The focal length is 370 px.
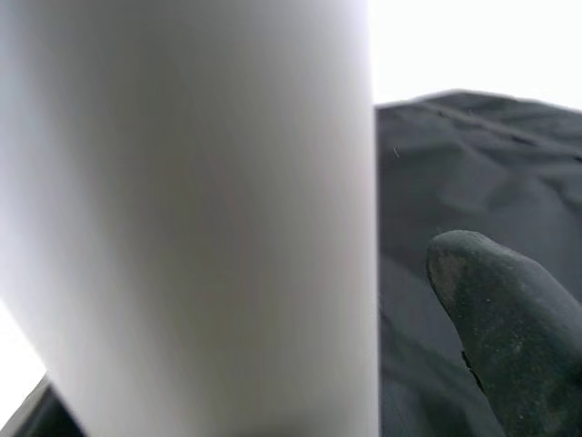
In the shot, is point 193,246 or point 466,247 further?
point 466,247

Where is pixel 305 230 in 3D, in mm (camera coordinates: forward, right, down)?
(68, 3, 3)

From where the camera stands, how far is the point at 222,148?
0.050 m

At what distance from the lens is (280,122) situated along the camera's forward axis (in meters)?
0.061

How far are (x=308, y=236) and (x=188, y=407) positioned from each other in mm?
34

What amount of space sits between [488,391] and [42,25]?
0.295 ft

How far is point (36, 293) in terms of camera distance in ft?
0.195

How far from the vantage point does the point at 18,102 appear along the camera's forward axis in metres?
0.049

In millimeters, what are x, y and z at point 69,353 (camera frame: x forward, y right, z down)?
(59, -35, 22)

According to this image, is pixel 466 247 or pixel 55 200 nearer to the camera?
pixel 55 200

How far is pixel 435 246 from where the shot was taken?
0.091 m

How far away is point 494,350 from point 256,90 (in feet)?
0.197

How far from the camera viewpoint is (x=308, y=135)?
9.2 centimetres

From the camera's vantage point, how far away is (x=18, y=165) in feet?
0.150

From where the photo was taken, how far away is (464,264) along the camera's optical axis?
0.078 meters

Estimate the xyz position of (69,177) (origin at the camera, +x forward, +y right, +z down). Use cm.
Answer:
(4.7, -2.8, -0.5)

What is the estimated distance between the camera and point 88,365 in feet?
0.189

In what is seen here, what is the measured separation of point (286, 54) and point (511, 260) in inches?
2.35

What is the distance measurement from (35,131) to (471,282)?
79 millimetres

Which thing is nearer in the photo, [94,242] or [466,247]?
[94,242]
